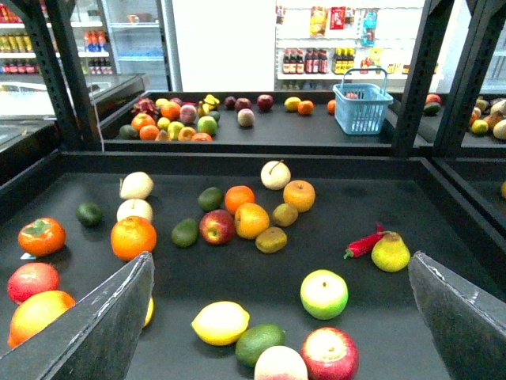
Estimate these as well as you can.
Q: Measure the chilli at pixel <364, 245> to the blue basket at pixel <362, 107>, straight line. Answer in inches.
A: I'd say 31.5 in.
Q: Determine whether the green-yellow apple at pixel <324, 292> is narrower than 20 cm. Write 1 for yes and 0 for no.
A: 1
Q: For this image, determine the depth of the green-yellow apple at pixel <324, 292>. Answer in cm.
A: 53.9 cm.
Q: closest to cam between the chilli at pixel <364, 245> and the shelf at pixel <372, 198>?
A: I'd say the chilli.
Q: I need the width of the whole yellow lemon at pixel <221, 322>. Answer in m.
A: Just about 0.074 m.
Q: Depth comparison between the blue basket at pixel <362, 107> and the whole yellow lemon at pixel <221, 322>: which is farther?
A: The more distant is the blue basket.
